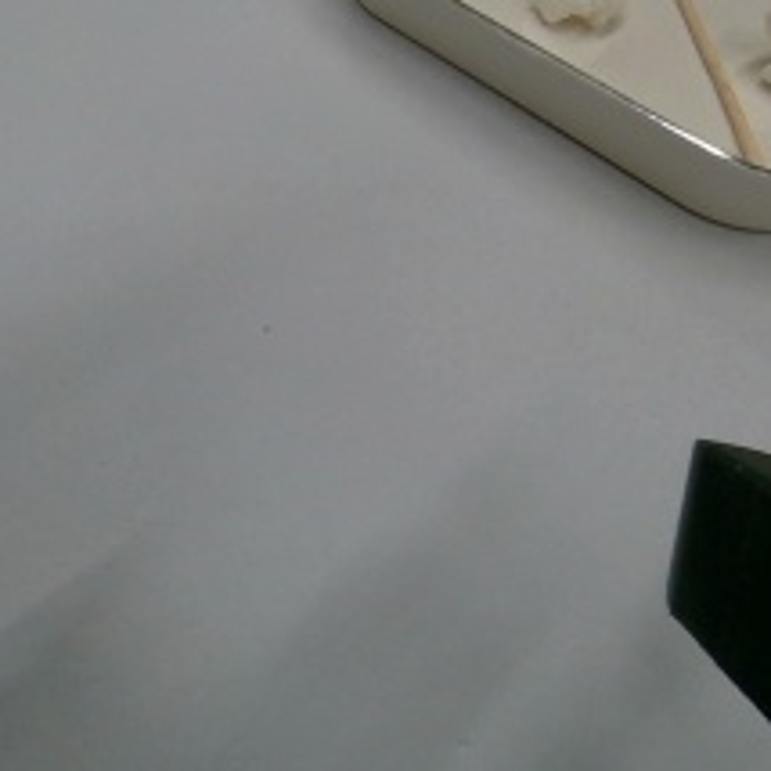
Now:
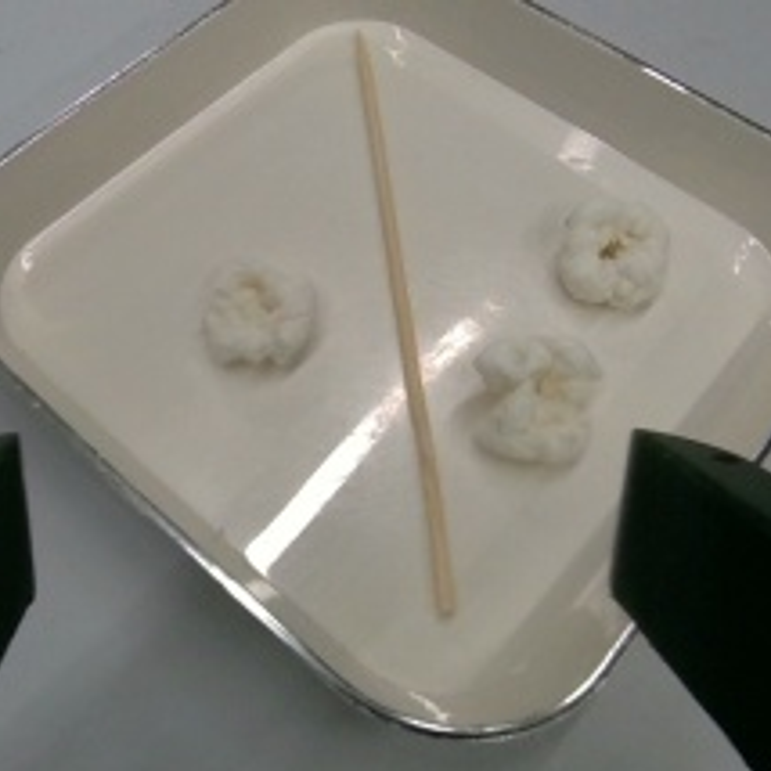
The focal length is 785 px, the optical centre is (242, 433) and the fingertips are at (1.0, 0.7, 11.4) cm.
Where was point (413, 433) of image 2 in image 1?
[708, 73]
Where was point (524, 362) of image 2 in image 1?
out of view
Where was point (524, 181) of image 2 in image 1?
out of view
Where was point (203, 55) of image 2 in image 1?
out of view
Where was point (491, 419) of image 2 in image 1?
out of view
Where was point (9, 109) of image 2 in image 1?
out of view
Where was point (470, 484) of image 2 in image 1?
[760, 105]
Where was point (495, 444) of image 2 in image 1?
out of view
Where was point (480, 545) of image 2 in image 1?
out of view
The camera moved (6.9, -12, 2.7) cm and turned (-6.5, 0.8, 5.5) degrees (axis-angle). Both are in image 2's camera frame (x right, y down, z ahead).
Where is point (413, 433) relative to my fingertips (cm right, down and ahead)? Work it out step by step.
Match in image 1: (708, 73)
Lens distortion: small
Without the rotation = (708, 73) rotated by (6.5, -0.8, -5.5) degrees = (680, -84)
Shift in y = -84 - 433 = -517 px
Pixels from centre = -84 - 433 = -517 px
Depth = (focal length * move down - pixels from centre * move ahead) / shift = (785 * (-12) - (-517) * 2.7) / (-517) = (-9420 - (-1395.9)) / (-517) = -8024.1 / (-517) = 15.5 cm
Right of the camera = (x - centre x) * depth / focal length = (413 - 242) * 15.5 / 785 = 3.4 cm
Down from the camera = (y - centre y) * depth / focal length = (433 - 433) * 15.5 / 785 = 0.0 cm
From the fingertips = (right, down, depth) - fingertips = (3.4, 0.0, 15.5) - (1.0, 0.7, 11.4) = (2.4, -0.7, 4.1) cm
Between the fingers? no
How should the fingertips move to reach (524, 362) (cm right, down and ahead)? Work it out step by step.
Match in image 1: out of view, so can't triangulate
Estimated depth ≈ 14.5 cm
Right of the camera = (x - centre x) * depth / focal length = (524 - 242) * 14.5 / 785 = 5.2 cm
Down from the camera = (y - centre y) * depth / focal length = (362 - 433) * 14.5 / 785 = -1.3 cm
From the fingertips = (right, down, depth) - fingertips = (5.2, -1.3, 14.5) - (1.0, 0.7, 11.4) = (4.2, -2.0, 3.1) cm
Between the fingers? no
